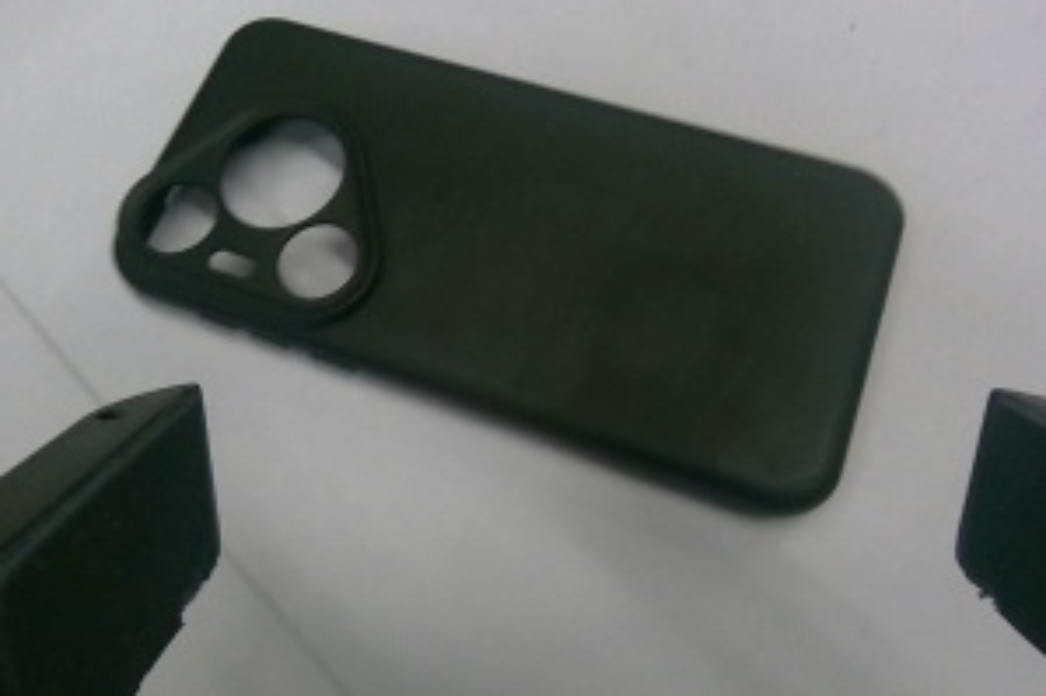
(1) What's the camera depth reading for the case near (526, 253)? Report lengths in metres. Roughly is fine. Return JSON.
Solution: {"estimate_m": 0.16}
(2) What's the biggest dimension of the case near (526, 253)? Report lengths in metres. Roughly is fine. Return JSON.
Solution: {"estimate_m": 0.17}
